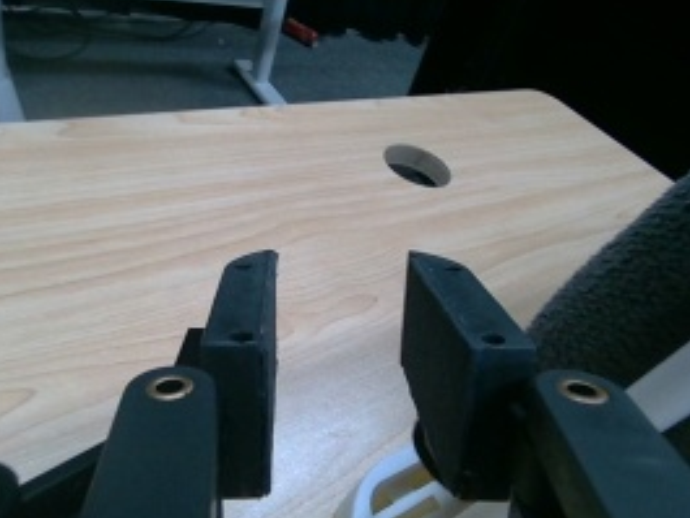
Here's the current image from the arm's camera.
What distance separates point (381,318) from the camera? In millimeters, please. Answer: 281 mm
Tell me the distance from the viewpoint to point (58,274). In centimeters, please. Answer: 23.4 cm
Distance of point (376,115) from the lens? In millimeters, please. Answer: 438 mm
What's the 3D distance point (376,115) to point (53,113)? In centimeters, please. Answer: 118.9 cm
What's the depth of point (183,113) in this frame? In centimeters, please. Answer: 35.6 cm
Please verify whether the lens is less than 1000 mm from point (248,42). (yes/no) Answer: no
